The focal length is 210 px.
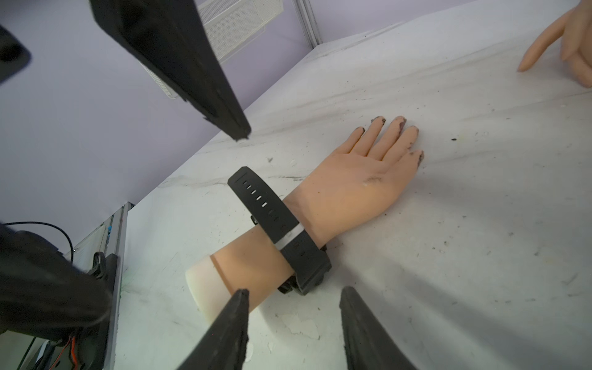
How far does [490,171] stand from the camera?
164mm

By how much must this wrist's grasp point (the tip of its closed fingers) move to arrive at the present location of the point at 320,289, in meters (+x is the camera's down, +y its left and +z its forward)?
(0.031, -0.022, 0.072)

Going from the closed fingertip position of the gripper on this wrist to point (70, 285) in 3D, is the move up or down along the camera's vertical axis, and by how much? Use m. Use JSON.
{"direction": "up", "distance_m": 0.019}

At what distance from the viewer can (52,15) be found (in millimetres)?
390

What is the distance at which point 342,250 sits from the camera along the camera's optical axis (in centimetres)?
18.0

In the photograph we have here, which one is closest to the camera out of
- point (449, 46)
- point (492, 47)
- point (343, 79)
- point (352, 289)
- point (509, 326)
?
point (352, 289)

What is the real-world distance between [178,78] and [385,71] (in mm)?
358

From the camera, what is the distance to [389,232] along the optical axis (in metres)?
0.170

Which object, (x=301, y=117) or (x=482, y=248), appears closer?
(x=482, y=248)

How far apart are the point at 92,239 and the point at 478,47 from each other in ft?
2.614

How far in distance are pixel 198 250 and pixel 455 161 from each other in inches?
11.87

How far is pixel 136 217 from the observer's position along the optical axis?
1.481ft

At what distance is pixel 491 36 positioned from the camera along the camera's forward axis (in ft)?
0.908

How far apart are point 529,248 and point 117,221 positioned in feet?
2.185

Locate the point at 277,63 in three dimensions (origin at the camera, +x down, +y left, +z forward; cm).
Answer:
(-35.3, 4.8, 66.7)

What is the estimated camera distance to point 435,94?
25.4 cm

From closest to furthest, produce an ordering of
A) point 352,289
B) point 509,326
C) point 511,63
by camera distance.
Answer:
point 352,289 < point 509,326 < point 511,63

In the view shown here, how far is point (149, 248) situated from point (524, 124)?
483mm

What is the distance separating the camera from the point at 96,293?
0.073 metres

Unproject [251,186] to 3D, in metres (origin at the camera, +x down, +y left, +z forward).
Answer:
(0.003, 0.031, 0.157)

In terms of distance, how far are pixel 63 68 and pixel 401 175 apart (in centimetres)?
63.7

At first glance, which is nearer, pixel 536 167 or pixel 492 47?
pixel 536 167

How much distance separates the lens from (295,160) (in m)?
0.303

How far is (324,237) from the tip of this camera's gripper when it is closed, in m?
0.067

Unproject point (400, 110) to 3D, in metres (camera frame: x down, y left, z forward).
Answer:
(-0.083, -0.139, 0.264)

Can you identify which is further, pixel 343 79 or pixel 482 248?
pixel 343 79

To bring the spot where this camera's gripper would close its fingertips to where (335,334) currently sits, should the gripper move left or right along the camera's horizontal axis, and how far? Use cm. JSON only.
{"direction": "right", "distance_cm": 2.9}
